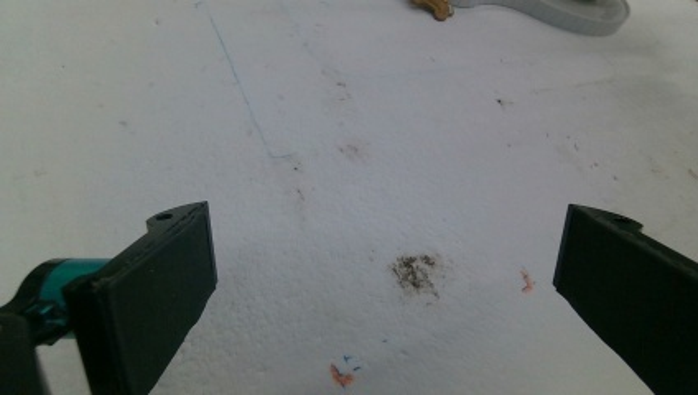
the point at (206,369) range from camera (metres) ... 0.120
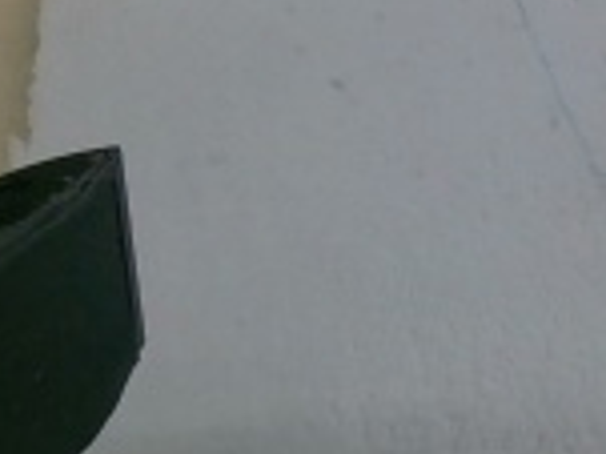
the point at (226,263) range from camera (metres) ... 0.200
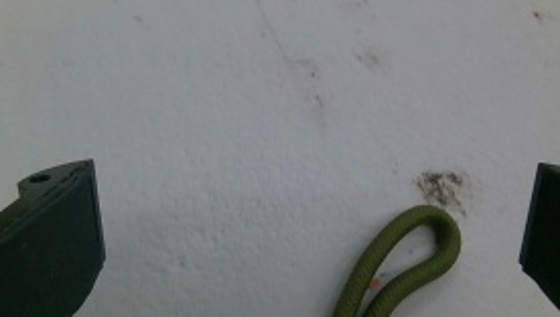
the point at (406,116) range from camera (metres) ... 0.203
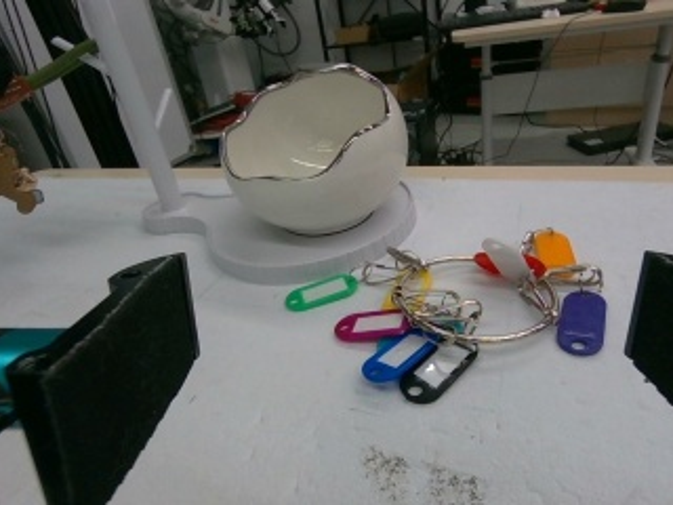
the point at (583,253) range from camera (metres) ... 0.284
